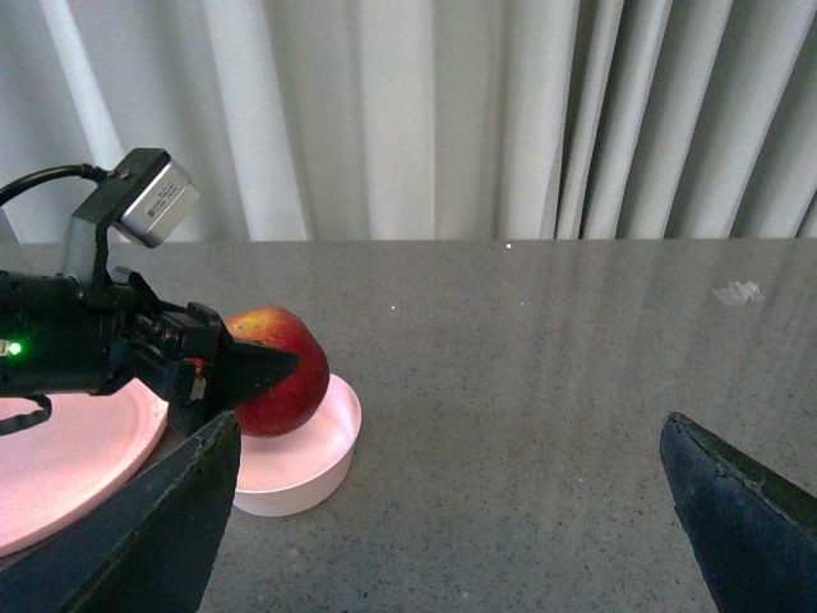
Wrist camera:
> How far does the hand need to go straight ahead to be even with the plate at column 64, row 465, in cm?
19.5
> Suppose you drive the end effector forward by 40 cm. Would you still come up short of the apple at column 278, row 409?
No.
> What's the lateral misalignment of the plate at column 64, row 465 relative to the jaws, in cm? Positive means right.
-26.9
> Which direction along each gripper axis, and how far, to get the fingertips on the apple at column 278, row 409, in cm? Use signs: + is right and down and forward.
(-9.4, 15.2, 18.0)
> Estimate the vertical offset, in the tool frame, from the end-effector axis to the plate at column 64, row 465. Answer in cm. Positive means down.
22.1
